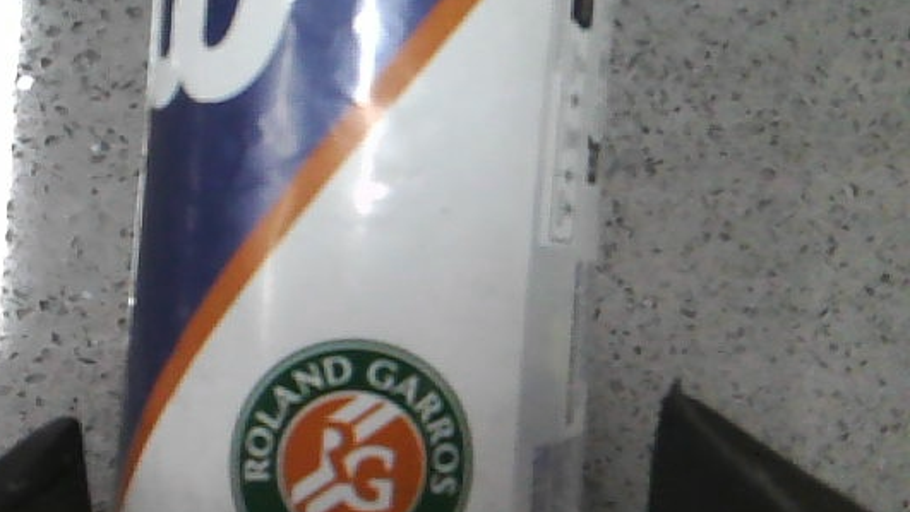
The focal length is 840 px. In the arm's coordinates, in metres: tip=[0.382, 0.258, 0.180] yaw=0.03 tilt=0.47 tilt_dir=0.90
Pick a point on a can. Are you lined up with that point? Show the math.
Can: at (348, 494)
Where the gripper would land: (377, 470)
Offset right in the picture ≈ -0.008 m
Offset up in the picture ≈ 0.002 m
Picture right, in the arm's axes = (cos(yaw), sin(yaw)) = (cos(0.03), sin(0.03)) = (1.000, 0.030)
Picture up, in the arm's axes = (-sin(yaw), cos(yaw)) = (-0.030, 1.000)
Move = offset right * picture right + offset up * picture up = -0.008 * (1.000, 0.030) + 0.002 * (-0.030, 1.000) = (-0.008, 0.002) m
Target = tip + move = (0.382, 0.258) + (-0.008, 0.002) = (0.374, 0.260) m
Length of the move = sqrt((-0.008)^2 + 0.002^2) = 0.008 m
Lined up (within 0.02 m)? 0.008 < 0.02, so yes
